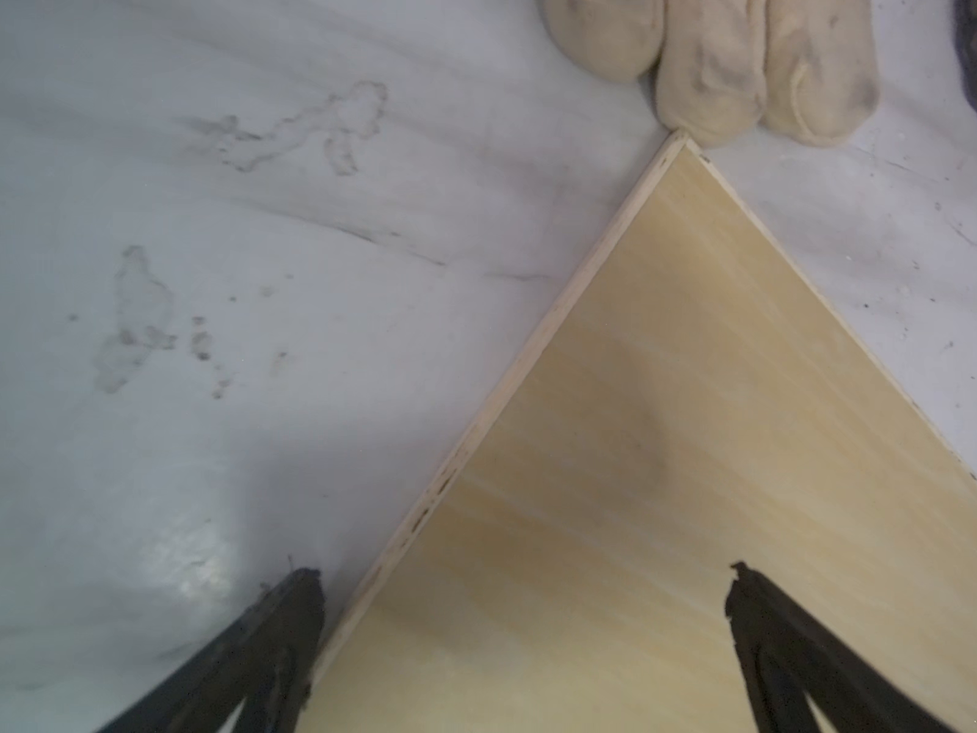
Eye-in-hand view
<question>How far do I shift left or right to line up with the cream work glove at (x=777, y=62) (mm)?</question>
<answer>70 mm to the right</answer>
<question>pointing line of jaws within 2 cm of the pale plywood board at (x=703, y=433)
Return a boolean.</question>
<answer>false</answer>
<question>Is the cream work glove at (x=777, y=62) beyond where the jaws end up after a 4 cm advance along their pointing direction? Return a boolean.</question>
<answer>true</answer>
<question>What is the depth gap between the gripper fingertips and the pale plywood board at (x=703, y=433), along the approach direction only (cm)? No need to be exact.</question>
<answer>4 cm</answer>
